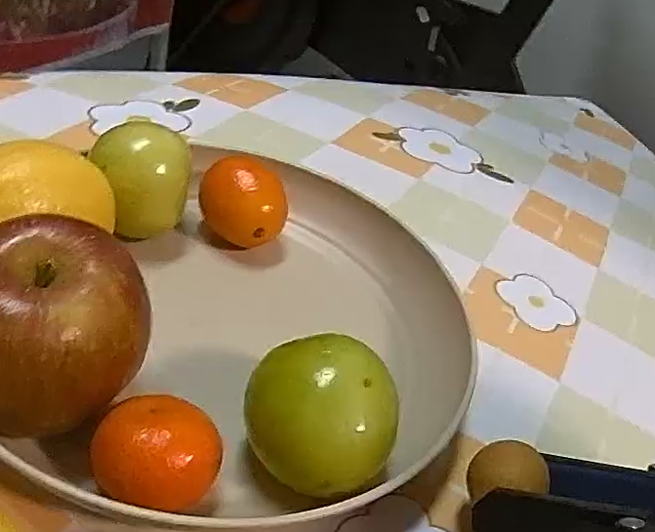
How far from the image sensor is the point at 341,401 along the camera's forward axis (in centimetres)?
20.1

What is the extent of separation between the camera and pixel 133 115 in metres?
0.400

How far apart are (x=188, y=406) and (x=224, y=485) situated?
31 millimetres

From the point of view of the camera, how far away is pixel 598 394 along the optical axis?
0.301 meters

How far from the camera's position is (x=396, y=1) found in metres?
1.147

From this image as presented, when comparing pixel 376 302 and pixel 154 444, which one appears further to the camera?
pixel 376 302

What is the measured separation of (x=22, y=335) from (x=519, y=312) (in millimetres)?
229

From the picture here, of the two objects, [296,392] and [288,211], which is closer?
[296,392]

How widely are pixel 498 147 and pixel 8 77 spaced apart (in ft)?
1.037

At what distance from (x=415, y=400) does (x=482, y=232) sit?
0.152 meters

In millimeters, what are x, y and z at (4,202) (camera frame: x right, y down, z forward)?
(-102, -23, 219)

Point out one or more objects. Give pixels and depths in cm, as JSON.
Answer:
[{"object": "exercise bike", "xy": [379, 10], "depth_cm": 125.1}, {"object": "brown fruit", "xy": [509, 470], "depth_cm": 20.9}, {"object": "red apple", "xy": [43, 326], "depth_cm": 17.8}, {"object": "lemon", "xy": [28, 194], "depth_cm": 22.4}, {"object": "mandarin", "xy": [157, 453], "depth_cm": 18.5}, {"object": "beige plate", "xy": [429, 297], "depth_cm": 29.0}]

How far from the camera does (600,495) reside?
213mm

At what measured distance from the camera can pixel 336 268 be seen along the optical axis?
12.31 inches

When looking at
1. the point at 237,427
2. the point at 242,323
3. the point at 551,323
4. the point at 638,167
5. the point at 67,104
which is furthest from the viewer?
the point at 638,167

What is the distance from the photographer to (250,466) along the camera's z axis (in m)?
0.221

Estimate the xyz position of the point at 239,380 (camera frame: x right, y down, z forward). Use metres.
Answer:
(-0.030, 0.040, 0.251)

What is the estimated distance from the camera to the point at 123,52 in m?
1.253
